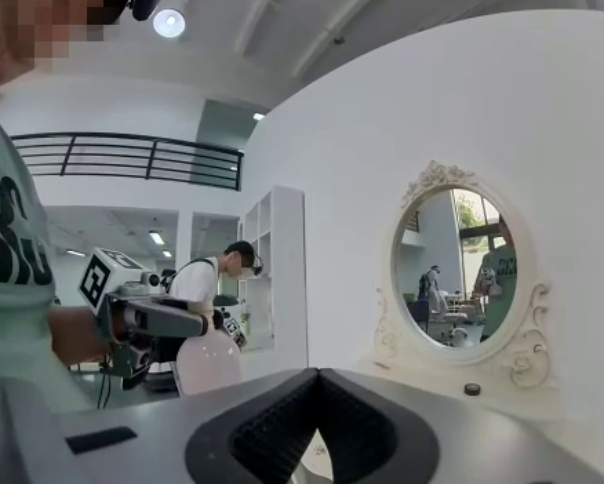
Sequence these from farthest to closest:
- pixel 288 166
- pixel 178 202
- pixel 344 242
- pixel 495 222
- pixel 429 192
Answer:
pixel 178 202, pixel 288 166, pixel 344 242, pixel 429 192, pixel 495 222

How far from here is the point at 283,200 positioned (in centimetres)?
154.8

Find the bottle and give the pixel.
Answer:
[208,360]

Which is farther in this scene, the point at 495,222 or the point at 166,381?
the point at 166,381

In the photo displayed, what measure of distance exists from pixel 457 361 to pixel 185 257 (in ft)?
11.86

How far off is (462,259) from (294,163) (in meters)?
1.62

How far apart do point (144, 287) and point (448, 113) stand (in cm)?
102.3

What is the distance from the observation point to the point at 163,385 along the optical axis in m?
1.66

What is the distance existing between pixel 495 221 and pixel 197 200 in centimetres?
391.0

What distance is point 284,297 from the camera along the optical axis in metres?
1.40

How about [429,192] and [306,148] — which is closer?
[429,192]

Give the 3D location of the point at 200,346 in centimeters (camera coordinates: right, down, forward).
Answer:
(-12.0, 11.9, 21.1)

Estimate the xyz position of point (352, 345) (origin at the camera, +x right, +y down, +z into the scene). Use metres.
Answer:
(0.267, 0.547, 1.001)

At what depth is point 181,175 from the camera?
3.58m

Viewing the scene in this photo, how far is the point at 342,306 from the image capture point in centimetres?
111.2

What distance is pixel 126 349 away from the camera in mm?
201

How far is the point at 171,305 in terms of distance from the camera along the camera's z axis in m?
0.26

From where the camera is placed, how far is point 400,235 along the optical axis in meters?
0.82
